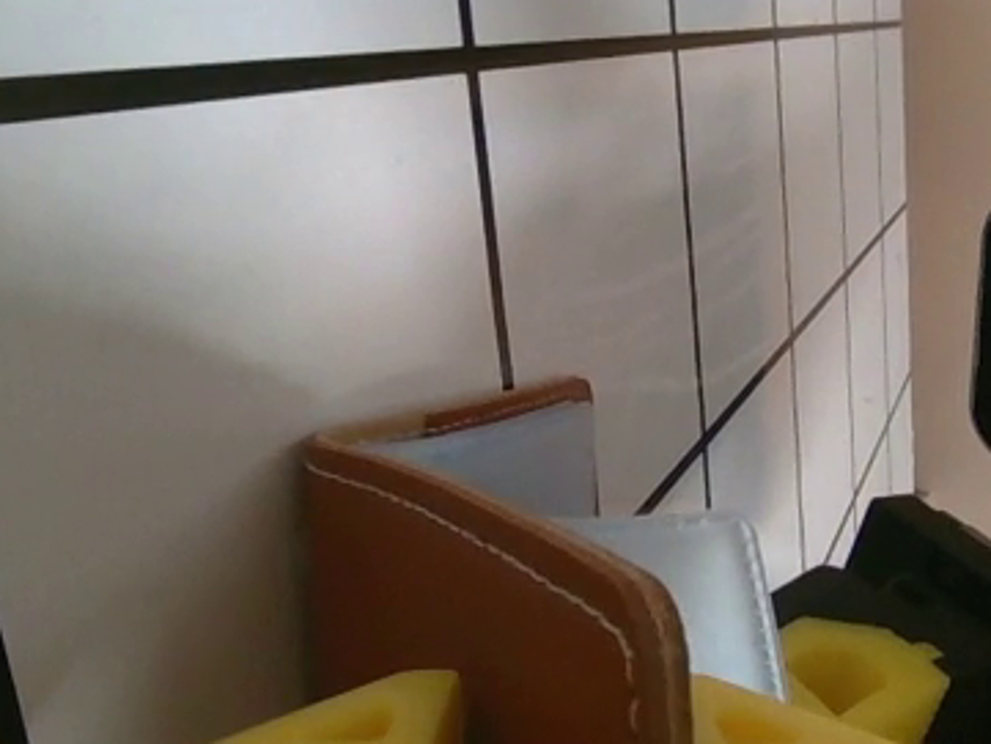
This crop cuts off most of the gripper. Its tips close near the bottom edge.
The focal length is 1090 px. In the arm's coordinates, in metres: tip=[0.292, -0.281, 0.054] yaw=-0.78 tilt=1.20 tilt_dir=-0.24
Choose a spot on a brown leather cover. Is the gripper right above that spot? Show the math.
Brown leather cover: at (561, 624)
Where the gripper would land: (159, 663)
Gap right in the picture ≈ -0.014 m, ignoring height (the point only appears right of the landing spot because of the viewpoint)
Gap up in the picture ≈ 0.013 m
Picture right, in the arm's axes = (cos(yaw), sin(yaw)) = (cos(-0.78), sin(-0.78)) = (0.711, -0.703)
Picture up, in the arm's axes = (-sin(yaw), cos(yaw)) = (0.703, 0.711)
Move = gap right × picture right + gap up × picture up = -0.014 × (0.711, -0.703) + 0.013 × (0.703, 0.711) = (-0.001, 0.019) m
Target = tip + move = (0.292, -0.281) + (-0.001, 0.019) = (0.291, -0.262) m
Distance to move = √((-0.001)² + 0.019²) = 0.019 m
Lined up (within 0.02 m)? 0.019 < 0.02, so yes
